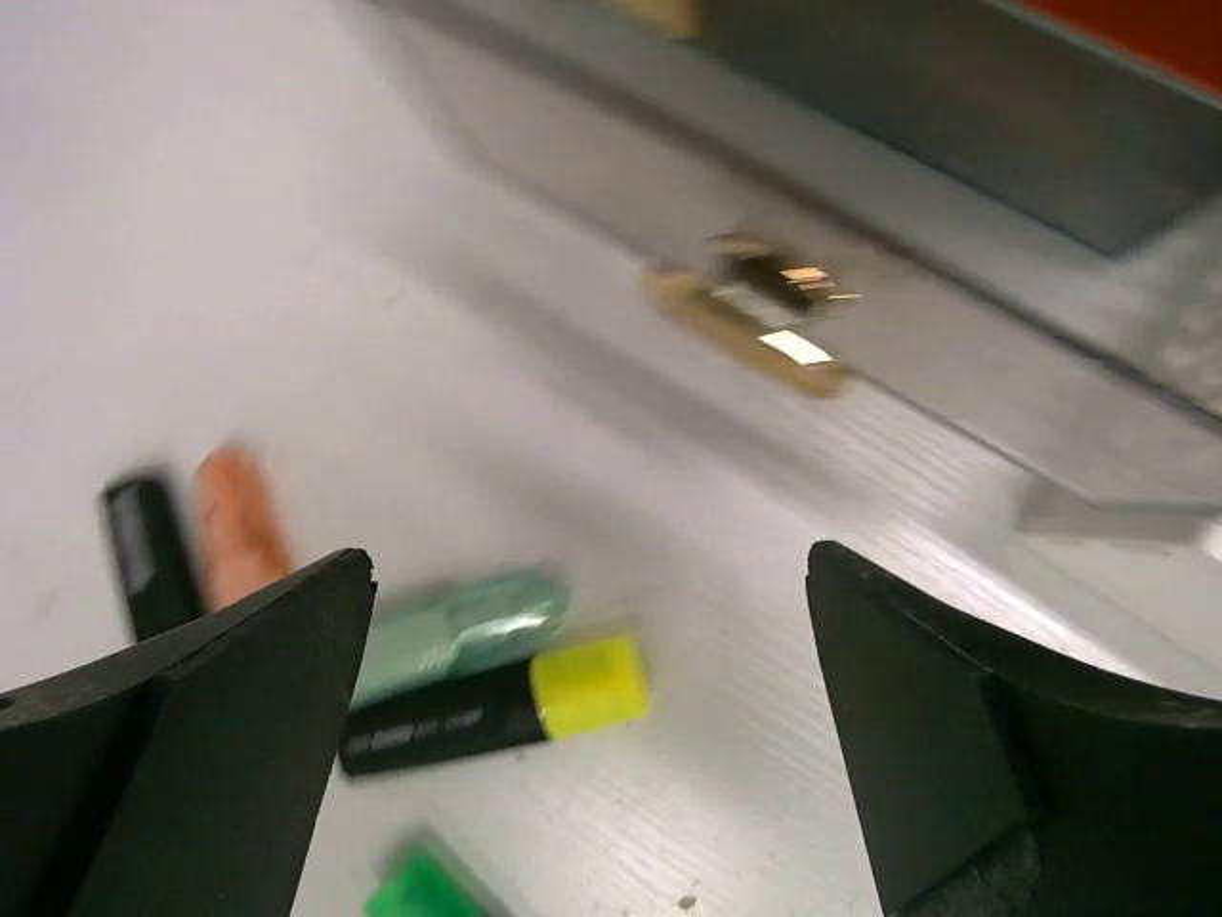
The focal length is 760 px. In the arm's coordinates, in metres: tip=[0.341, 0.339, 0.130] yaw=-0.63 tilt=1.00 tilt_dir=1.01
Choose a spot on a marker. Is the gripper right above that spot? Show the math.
Marker: pixel (566, 692)
Spot straight below the gripper: (636, 560)
Gap right in the picture: about -0.021 m
Gap up in the picture: about -0.040 m
Picture right, in the arm's axes = (cos(yaw), sin(yaw)) = (cos(-0.63), sin(-0.63)) = (0.808, -0.589)
Picture up, in the arm's axes = (-sin(yaw), cos(yaw)) = (0.589, 0.808)
Move = gap right * picture right + gap up * picture up = -0.021 * (0.808, -0.589) + (-0.040) * (0.589, 0.808) = (-0.041, -0.020) m
Target = tip + move = (0.341, 0.339) + (-0.041, -0.020) = (0.300, 0.319) m
Length of the move = sqrt((-0.041)^2 + (-0.020)^2) = 0.046 m
Lined up (within 0.02 m)? 0.046 >= 0.02, so no
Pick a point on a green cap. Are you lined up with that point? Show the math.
Green cap: pixel (417, 889)
Spot straight below the gripper: (636, 560)
Gap right in the picture: about -0.070 m
Gap up in the picture: about -0.102 m
Picture right, in the arm's axes = (cos(yaw), sin(yaw)) = (cos(-0.63), sin(-0.63)) = (0.808, -0.589)
Picture up, in the arm's axes = (-sin(yaw), cos(yaw)) = (0.589, 0.808)
Move = gap right * picture right + gap up * picture up = -0.070 * (0.808, -0.589) + (-0.102) * (0.589, 0.808) = (-0.117, -0.041) m
Target = tip + move = (0.341, 0.339) + (-0.117, -0.041) = (0.224, 0.298) m
Length of the move = sqrt((-0.117)^2 + (-0.041)^2) = 0.124 m
Lined up (within 0.02 m)? 0.124 >= 0.02, so no
